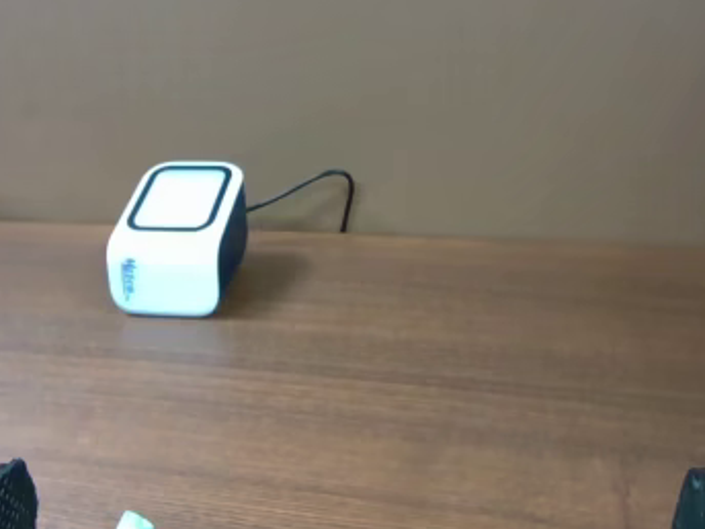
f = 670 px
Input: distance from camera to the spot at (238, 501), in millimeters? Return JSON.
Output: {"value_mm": 343}
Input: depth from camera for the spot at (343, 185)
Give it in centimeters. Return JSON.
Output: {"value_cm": 62.8}
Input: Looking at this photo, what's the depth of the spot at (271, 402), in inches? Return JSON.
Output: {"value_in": 16.3}
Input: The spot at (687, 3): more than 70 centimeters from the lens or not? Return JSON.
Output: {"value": false}
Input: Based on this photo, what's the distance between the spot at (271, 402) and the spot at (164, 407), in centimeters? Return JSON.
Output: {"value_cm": 6.6}
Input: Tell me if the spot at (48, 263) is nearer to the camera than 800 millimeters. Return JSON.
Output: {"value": true}
